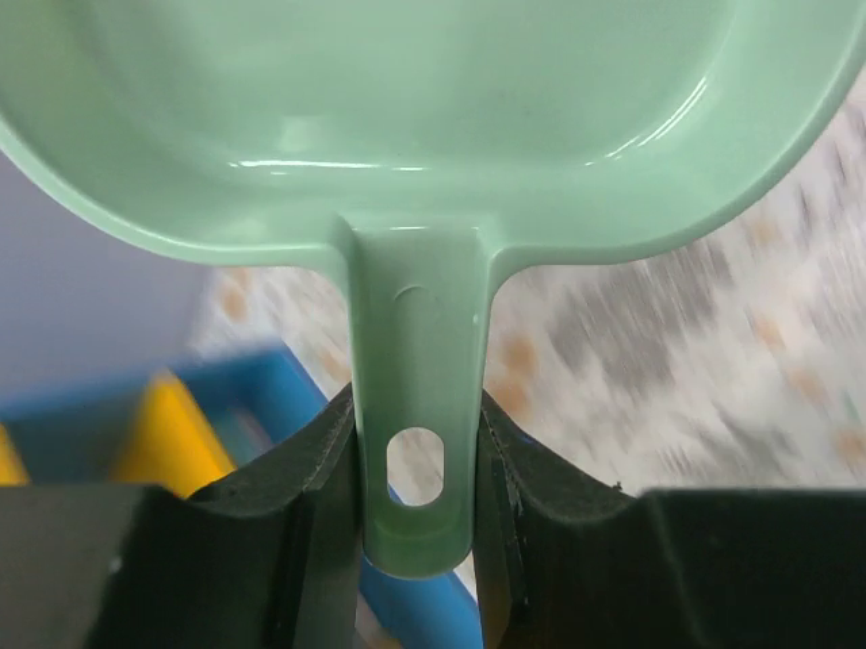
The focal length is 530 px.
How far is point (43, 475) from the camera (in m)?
0.387
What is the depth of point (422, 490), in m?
0.495
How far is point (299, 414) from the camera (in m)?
0.562
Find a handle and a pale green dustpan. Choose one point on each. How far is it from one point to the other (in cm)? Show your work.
Handle: at (420, 296), depth ~ 9.8 cm
Pale green dustpan: at (413, 149), depth ~ 11.3 cm
Difference across the image ~ 3.2 cm
Depth difference = 11.3 - 9.8 = 1.5 cm
Total distance = sqrt(difference across the image**2 + depth difference**2) = sqrt(3.2**2 + 1.5**2) = 3.5 cm
